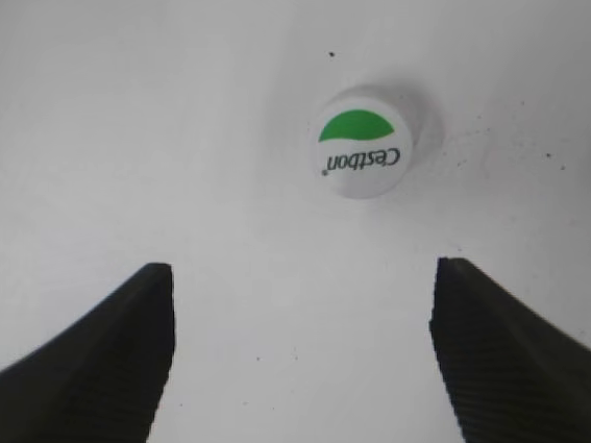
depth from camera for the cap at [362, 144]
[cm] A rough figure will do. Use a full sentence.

The camera is separated from the cap at [362, 144] by 15 cm.

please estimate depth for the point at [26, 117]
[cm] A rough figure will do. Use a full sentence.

The distance between the camera and the point at [26, 117] comes out to 17 cm.

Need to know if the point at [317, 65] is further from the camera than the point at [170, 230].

Nope

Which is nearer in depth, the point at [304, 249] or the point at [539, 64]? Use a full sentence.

In the comparison between the point at [304, 249] and the point at [539, 64], the closer to the camera is the point at [539, 64].

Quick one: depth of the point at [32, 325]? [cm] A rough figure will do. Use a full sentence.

The point at [32, 325] is at a depth of 21 cm.

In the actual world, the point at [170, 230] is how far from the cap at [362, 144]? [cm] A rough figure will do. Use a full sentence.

The estimated distance from the cap at [362, 144] to the point at [170, 230] is 7 cm.

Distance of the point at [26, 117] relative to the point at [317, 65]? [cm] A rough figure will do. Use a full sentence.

The real-world distance between the point at [317, 65] and the point at [26, 117] is approximately 10 cm.

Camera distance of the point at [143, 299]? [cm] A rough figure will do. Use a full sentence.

The image puts the point at [143, 299] at a depth of 10 cm.

